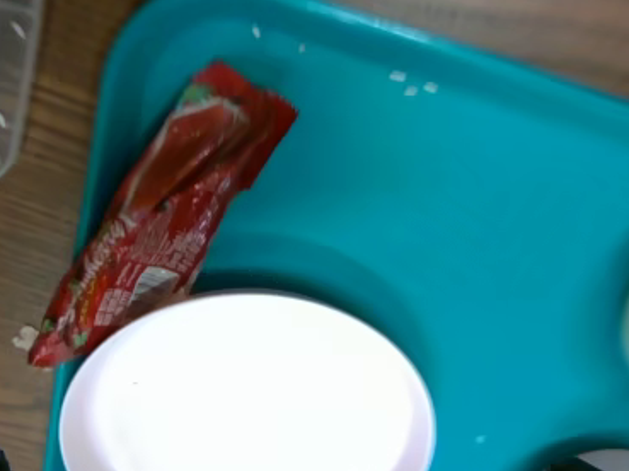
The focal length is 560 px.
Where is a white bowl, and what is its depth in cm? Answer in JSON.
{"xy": [246, 430], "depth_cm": 29.7}
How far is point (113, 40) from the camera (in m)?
0.210
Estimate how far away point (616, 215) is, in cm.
24.8
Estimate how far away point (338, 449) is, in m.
0.305
